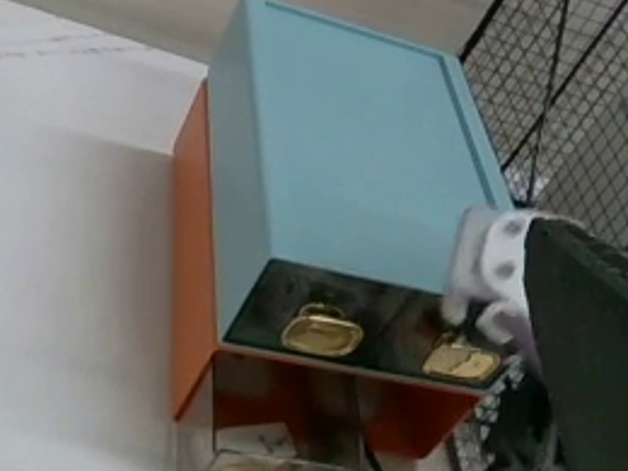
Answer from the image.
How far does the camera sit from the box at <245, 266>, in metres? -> approx. 0.472 m
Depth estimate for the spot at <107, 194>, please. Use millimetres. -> approx. 636 mm
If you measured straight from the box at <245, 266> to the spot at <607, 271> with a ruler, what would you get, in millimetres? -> approx. 363 mm
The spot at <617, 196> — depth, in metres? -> approx. 0.665 m
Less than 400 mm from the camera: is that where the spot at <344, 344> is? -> nope
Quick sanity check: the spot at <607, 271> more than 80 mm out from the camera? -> yep
